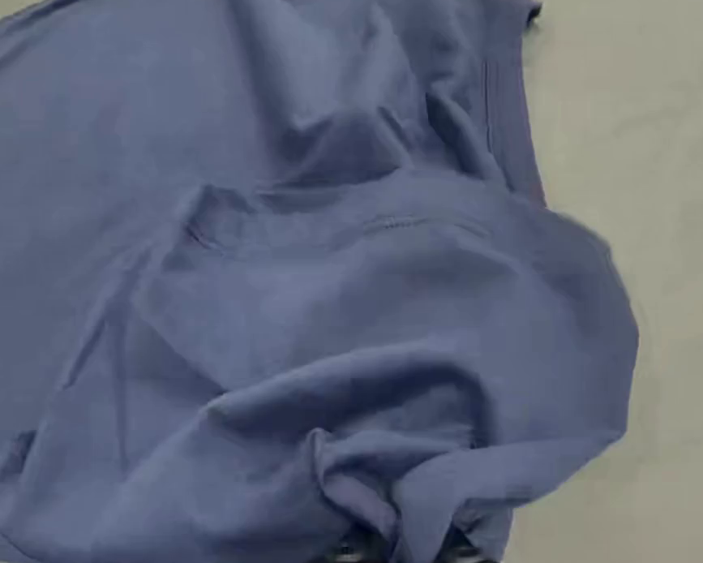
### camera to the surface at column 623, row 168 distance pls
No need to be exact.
18 centimetres

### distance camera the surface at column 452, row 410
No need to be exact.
13 centimetres

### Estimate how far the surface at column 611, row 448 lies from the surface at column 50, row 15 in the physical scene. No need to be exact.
55 centimetres

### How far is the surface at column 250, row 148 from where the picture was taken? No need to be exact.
20 centimetres

